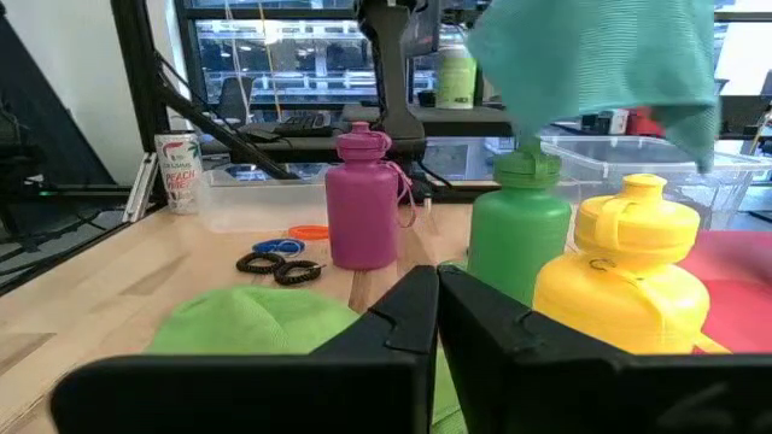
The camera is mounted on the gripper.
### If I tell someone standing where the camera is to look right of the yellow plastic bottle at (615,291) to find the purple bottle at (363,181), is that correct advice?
no

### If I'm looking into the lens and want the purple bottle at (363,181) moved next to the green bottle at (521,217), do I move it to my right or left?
left

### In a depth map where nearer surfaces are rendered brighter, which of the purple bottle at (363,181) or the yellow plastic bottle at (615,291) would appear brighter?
the yellow plastic bottle

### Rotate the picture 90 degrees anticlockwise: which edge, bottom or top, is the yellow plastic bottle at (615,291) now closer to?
top

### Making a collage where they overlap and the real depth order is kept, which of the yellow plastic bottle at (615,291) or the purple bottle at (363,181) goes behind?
the purple bottle

